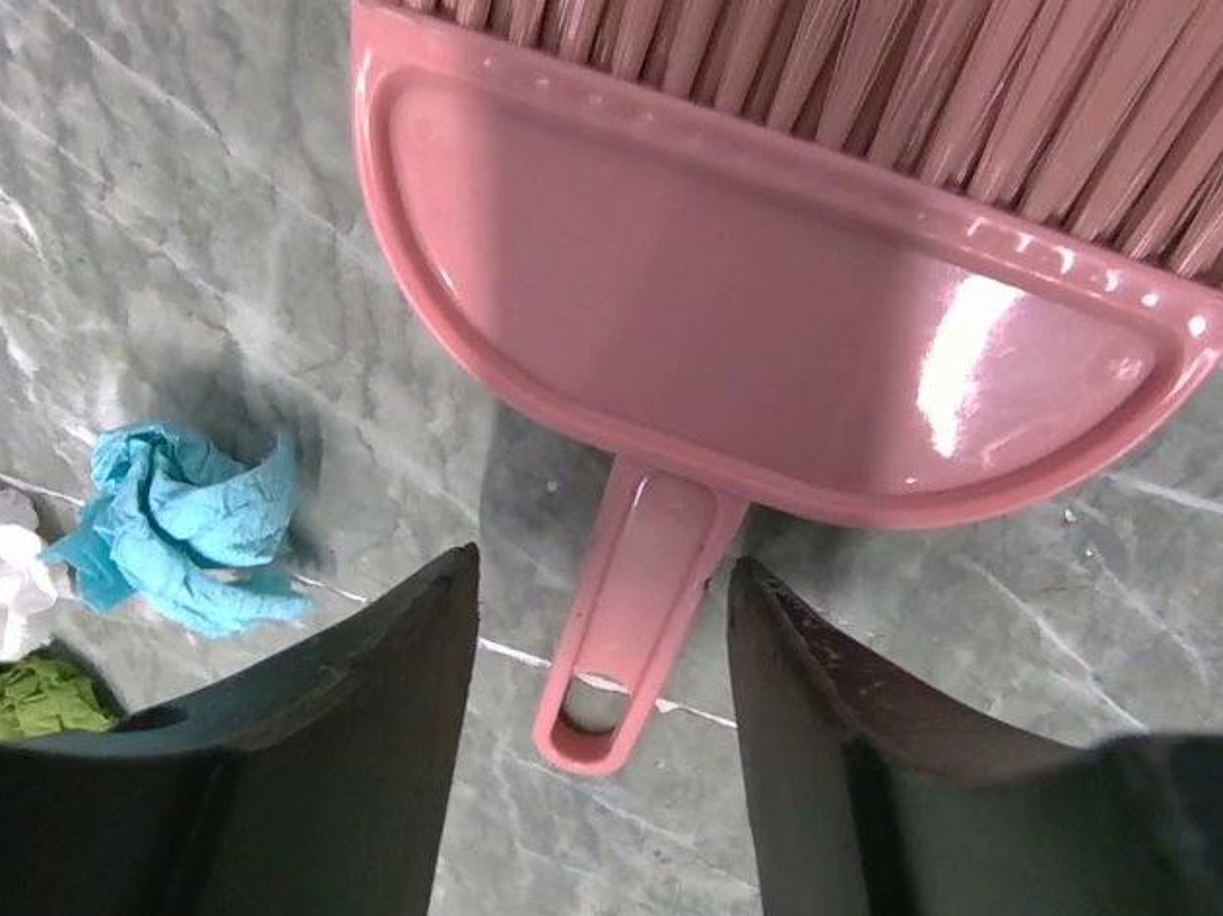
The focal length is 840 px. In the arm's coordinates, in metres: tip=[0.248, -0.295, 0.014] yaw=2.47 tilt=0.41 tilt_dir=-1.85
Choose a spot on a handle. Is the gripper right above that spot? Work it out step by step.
Handle: pixel (664, 532)
Where the gripper would land: (603, 565)
Error right in the image ≈ 0.010 m
Error up in the image ≈ 0.009 m
Image right, in the arm's axes = (cos(yaw), sin(yaw)) = (cos(2.47), sin(2.47)) = (-0.783, 0.622)
Image up, in the arm's axes = (-sin(yaw), cos(yaw)) = (-0.622, -0.783)
Move = error right × image right + error up × image up = 0.010 × (-0.783, 0.622) + 0.009 × (-0.622, -0.783) = (-0.013, -0.001) m
Goal = tip + move = (0.248, -0.295) + (-0.013, -0.001) = (0.235, -0.296) m
Distance to move = √((-0.013)² + (-0.001)²) = 0.013 m
Lined up (within 0.02 m)? 0.013 < 0.02, so yes
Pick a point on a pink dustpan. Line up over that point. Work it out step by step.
Pink dustpan: pixel (835, 348)
Where the gripper would land: (603, 565)
Error right in the image ≈ 0.035 m
Error up in the image ≈ 0.047 m
Image right, in the arm's axes = (cos(yaw), sin(yaw)) = (cos(2.47), sin(2.47)) = (-0.783, 0.622)
Image up, in the arm's axes = (-sin(yaw), cos(yaw)) = (-0.622, -0.783)
Move = error right × image right + error up × image up = 0.035 × (-0.783, 0.622) + 0.047 × (-0.622, -0.783) = (-0.057, -0.015) m
Goal = tip + move = (0.248, -0.295) + (-0.057, -0.015) = (0.191, -0.310) m
Distance to move = √((-0.057)² + (-0.015)²) = 0.059 m
Lined up already (within 0.02 m)? 0.059 ≥ 0.02, so no
